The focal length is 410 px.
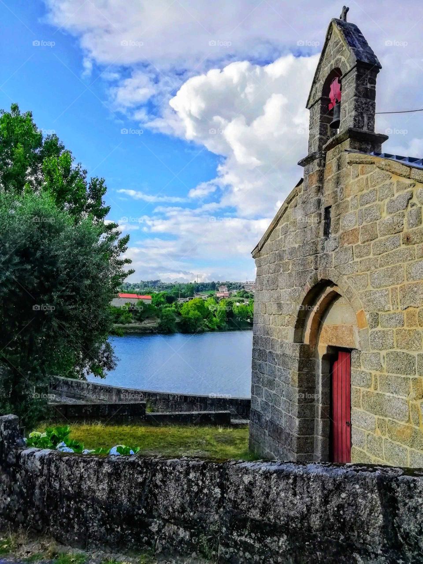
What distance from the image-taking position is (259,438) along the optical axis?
7.14 m

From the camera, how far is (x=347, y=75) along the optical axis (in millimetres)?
5438

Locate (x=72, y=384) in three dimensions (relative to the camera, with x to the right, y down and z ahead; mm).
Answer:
(-4637, 3392, 13484)

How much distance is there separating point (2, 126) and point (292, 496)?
18.0 m

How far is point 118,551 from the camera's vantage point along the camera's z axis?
2432mm

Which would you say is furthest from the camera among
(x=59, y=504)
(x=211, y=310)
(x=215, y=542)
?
(x=211, y=310)

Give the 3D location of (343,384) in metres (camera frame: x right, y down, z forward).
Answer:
(1.85, 1.44, 5.70)

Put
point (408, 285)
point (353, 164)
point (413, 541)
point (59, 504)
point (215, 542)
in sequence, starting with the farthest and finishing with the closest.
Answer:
point (353, 164) > point (408, 285) > point (59, 504) > point (215, 542) > point (413, 541)

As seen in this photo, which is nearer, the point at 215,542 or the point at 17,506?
the point at 215,542

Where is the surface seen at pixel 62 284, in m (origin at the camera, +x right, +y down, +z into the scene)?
(-2.68, 0.04, 7.29)

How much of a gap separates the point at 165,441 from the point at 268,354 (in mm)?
2849

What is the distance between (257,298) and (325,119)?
3323mm

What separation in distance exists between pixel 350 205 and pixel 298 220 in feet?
4.32

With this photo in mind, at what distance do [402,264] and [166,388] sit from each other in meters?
21.4

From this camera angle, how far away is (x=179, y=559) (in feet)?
7.44

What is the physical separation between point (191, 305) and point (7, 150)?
110 feet

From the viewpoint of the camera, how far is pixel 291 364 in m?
6.31

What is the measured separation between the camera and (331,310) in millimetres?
5859

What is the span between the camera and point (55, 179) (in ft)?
50.5

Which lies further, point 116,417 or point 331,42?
point 116,417

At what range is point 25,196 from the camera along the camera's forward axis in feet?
26.4

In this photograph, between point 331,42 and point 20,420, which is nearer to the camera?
point 331,42

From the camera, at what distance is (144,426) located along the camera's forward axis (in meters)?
9.41
